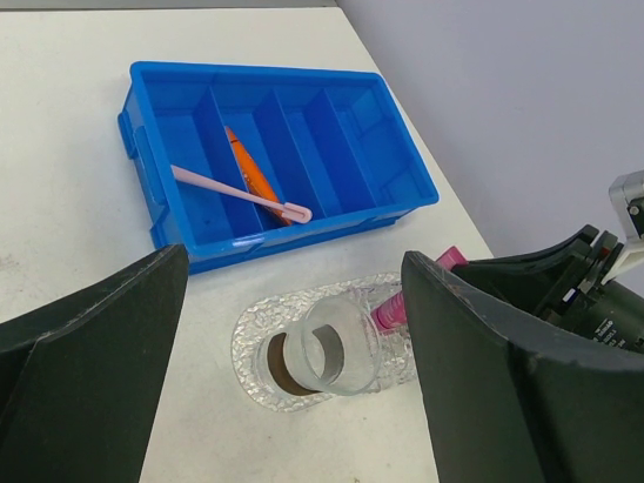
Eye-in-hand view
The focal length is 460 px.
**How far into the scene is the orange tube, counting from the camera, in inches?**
Roughly 20.1in from the viewpoint.

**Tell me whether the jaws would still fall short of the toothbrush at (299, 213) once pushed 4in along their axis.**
yes

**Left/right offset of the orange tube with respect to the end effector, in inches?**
That's 2.1in to the left.

